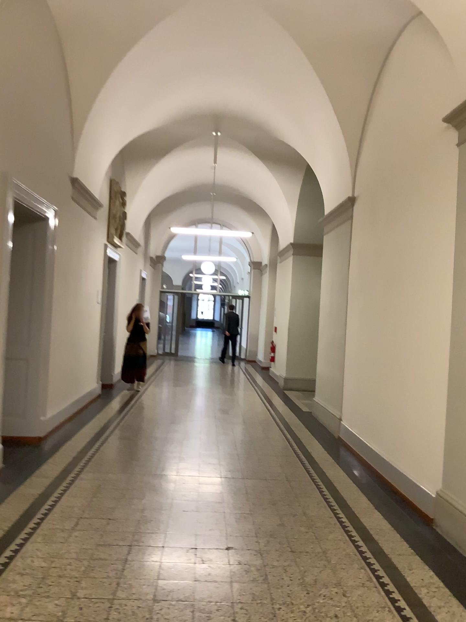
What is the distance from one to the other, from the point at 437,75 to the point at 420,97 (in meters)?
0.30

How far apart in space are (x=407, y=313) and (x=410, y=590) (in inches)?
94.5

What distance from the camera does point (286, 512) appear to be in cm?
384

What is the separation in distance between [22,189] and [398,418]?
3.89 metres

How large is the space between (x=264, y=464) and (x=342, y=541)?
1644mm

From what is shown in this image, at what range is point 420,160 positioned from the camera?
4414 millimetres

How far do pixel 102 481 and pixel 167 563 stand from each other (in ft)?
4.84

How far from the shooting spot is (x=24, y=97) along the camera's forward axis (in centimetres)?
448

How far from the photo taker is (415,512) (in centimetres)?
403

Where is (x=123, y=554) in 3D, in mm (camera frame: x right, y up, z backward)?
(-652, -1447, -3061)

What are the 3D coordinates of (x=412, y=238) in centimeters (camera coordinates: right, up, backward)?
(157, 63, -455)

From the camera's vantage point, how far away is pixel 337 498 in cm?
419

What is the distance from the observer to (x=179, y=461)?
492 cm

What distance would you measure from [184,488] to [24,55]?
3.94 m

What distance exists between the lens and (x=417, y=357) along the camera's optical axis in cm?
432

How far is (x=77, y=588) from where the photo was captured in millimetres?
2664

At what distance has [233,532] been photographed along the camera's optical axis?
3.45m

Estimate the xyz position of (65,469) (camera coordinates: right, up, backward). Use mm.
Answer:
(-1467, -1390, -4504)
